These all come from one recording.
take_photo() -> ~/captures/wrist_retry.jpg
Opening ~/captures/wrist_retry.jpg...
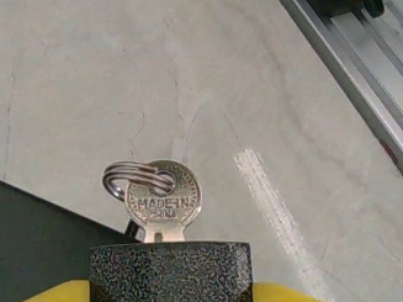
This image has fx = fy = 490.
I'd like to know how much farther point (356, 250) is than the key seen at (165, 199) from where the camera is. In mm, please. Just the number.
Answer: 199
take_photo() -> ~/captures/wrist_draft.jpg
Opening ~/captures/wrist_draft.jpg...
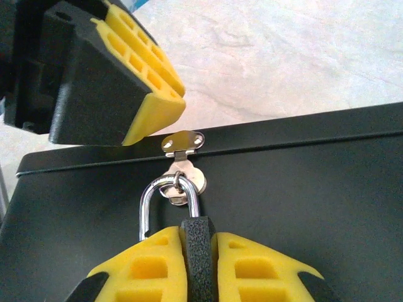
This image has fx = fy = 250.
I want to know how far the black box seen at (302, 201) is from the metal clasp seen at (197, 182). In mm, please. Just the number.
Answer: 45
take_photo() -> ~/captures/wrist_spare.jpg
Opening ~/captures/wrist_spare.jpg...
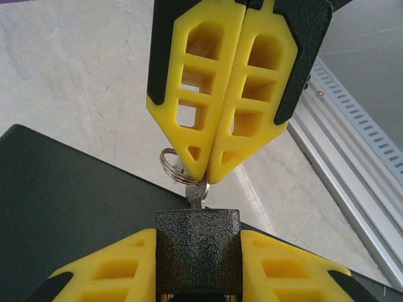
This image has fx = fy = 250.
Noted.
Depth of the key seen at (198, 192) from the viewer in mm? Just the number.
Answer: 105
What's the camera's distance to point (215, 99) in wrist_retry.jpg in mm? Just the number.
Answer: 347
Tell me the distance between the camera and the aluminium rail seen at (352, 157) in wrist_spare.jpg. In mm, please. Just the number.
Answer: 343
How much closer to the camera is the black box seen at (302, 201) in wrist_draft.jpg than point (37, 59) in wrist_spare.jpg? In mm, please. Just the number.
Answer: 293
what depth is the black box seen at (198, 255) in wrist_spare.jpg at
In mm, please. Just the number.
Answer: 80
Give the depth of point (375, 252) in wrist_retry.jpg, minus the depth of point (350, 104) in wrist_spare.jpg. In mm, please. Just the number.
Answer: -91
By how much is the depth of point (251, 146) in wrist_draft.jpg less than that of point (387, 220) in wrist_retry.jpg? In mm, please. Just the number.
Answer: 201
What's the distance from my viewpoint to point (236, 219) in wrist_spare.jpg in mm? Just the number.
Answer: 87
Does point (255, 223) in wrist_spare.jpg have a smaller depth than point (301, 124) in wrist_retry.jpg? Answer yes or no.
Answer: Yes.
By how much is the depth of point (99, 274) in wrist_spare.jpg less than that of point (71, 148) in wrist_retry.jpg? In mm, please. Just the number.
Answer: 248
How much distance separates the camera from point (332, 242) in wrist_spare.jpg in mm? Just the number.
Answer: 282
